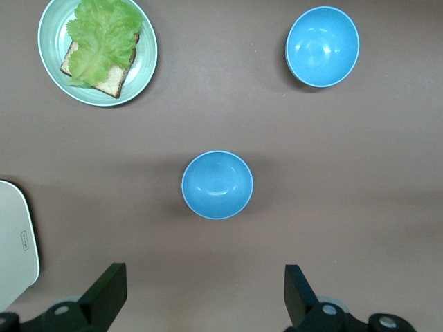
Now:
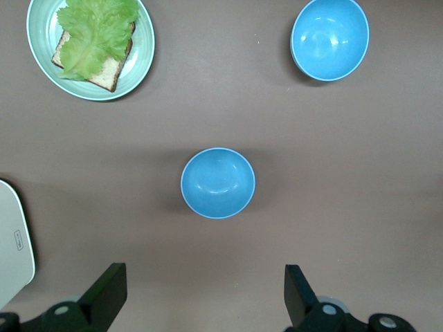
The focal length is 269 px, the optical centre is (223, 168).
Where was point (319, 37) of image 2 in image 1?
[313, 46]
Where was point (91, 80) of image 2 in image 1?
[96, 87]
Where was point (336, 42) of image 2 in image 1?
[328, 51]
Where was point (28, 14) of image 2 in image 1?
[39, 26]
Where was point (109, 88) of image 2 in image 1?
[114, 95]
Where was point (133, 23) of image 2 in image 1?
[137, 33]
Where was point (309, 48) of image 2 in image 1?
[304, 56]
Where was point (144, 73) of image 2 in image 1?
[147, 80]
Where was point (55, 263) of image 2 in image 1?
[59, 264]
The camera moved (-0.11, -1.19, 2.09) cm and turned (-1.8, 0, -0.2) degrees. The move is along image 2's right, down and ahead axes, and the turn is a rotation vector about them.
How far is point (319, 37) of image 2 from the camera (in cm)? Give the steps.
Same point in image 1: (313, 46)
Lens distortion: small
Without the rotation = (313, 46) rotated by (1.8, 0, 0.2) degrees = (315, 36)
Shift in x = 315 - 319 = -4 px, too small to triangulate
Depth ≈ 48.0 cm
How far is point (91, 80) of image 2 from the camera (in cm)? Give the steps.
Same point in image 1: (96, 87)
Lens distortion: small
Without the rotation = (96, 87) rotated by (1.8, 0, 0.2) degrees = (95, 77)
Shift in x = 95 - 91 = 4 px, too small to triangulate
Depth ≈ 45.5 cm
